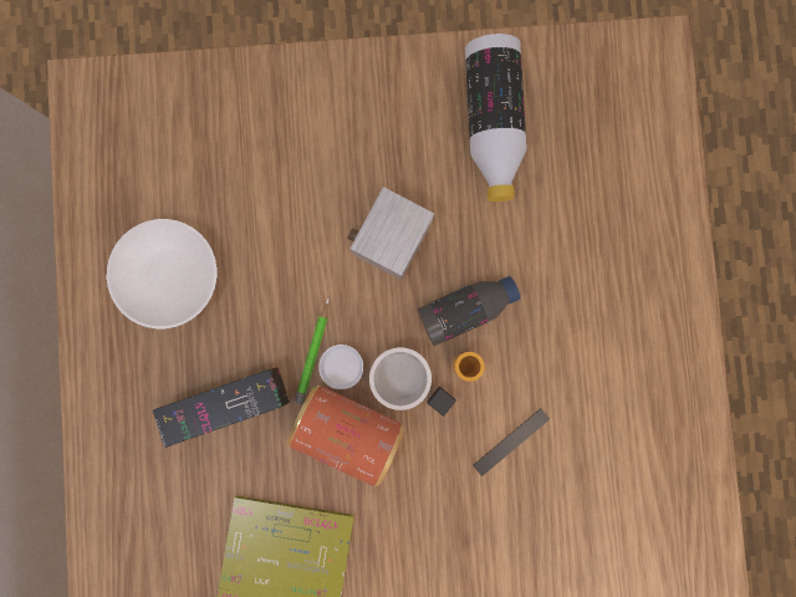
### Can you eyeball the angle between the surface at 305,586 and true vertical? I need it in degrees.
90°

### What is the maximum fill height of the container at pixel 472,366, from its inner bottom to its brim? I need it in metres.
0.041 metres

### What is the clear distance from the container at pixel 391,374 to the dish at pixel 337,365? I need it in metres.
0.011 metres

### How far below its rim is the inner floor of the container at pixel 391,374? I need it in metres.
0.038 metres

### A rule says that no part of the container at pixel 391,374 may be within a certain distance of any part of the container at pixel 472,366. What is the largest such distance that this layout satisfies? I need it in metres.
0.027 metres

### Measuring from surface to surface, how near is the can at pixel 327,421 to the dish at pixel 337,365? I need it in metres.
0.008 metres

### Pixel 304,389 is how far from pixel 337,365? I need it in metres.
0.048 metres

